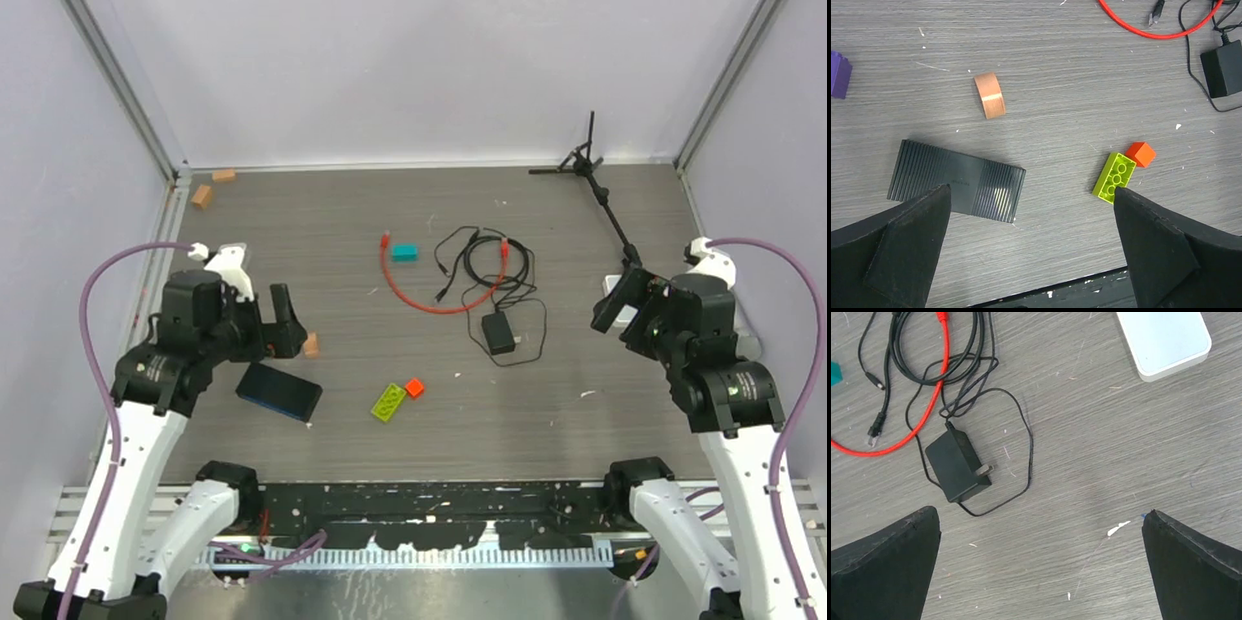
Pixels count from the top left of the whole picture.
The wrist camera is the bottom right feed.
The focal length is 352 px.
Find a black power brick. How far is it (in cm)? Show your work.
Pixel: (958, 466)
Edge pixels: (939, 437), (976, 493)
Apparent span = √((976 - 939)² + (493 - 437)²) = 67 px
Physical span ≈ 7.6 cm
Depth = focal length × physical span / apparent span = 352 × 7.6 / 67 = 39.9 cm
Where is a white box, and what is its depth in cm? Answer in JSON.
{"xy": [1158, 326], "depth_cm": 33.6}
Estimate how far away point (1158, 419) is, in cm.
35.3
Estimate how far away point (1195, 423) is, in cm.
34.3
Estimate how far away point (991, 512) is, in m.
0.402
